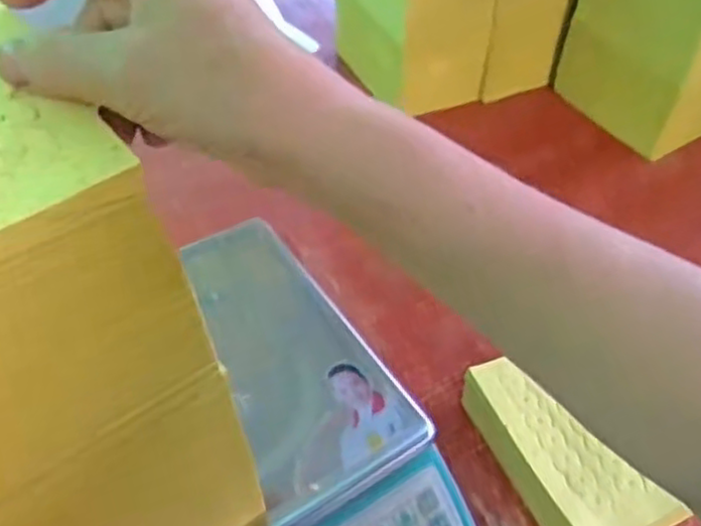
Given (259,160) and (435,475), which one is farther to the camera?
(435,475)

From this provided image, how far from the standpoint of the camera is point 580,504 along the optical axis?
492 millimetres

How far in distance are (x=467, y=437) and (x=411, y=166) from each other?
37.6cm

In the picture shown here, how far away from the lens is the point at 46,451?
300 millimetres

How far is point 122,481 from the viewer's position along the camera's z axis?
34.1cm

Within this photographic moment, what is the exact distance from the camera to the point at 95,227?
10.29 inches

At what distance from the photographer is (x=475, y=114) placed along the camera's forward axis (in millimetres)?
866

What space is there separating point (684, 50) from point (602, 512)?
46.7 centimetres

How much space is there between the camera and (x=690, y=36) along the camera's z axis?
2.253 feet

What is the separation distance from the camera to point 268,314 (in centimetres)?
49.4

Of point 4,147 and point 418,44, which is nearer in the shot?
point 4,147

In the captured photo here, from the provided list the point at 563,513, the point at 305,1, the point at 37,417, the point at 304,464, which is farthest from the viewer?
the point at 305,1

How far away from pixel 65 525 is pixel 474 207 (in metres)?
0.230

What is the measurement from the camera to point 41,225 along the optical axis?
0.812 ft

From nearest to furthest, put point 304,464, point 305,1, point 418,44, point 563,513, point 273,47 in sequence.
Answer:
1. point 273,47
2. point 304,464
3. point 563,513
4. point 418,44
5. point 305,1

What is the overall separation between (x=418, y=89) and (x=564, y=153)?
19.8 centimetres

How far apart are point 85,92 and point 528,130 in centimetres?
68.0

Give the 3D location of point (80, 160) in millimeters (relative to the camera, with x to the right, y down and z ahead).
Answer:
(-92, -35, 256)

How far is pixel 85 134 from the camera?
0.864ft

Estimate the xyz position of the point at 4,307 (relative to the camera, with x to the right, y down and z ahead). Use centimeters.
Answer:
(-11.8, 1.5, 25.8)

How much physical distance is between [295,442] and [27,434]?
191 millimetres

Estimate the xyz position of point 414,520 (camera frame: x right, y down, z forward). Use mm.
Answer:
(41, 162, 453)

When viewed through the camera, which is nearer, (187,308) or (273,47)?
(273,47)
